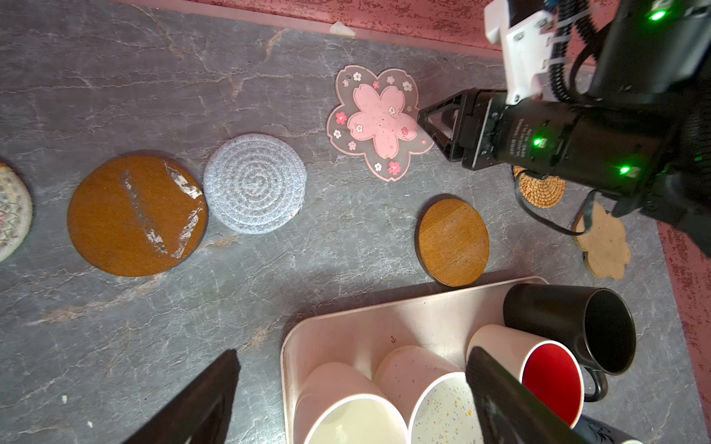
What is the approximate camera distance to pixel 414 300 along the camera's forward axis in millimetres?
300

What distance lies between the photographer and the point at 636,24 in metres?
0.15

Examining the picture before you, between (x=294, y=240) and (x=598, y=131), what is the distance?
0.28 meters

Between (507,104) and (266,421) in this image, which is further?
(266,421)

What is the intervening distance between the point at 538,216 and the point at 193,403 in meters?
0.46

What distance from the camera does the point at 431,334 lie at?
0.31 metres

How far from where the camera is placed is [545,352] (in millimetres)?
278

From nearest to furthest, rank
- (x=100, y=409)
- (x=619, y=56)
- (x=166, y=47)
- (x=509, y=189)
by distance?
(x=619, y=56) → (x=100, y=409) → (x=166, y=47) → (x=509, y=189)

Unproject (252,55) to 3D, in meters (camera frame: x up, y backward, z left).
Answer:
(0.187, -0.302, 0.121)

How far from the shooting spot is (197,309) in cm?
24.7

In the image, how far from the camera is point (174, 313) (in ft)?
0.79

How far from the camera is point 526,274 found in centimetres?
37.0

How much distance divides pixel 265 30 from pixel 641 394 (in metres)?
0.75

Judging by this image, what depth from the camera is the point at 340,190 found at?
1.009 ft

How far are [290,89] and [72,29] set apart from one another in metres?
0.22

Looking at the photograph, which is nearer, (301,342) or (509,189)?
(301,342)

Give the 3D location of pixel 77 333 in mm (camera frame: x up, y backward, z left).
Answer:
(-94, -219, 242)
